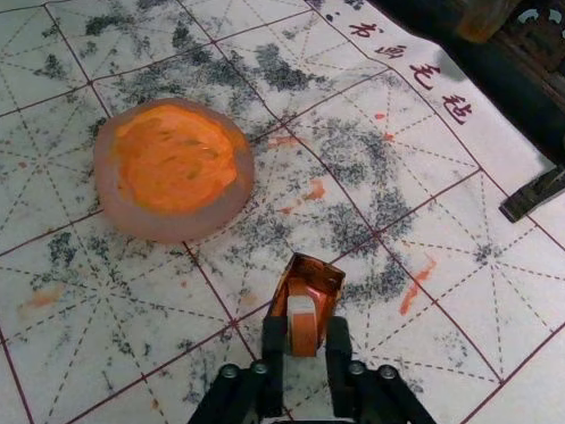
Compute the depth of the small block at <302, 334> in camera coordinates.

about 16.0 cm

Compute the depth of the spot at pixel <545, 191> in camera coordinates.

about 26.7 cm

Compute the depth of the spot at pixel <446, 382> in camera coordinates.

about 22.8 cm

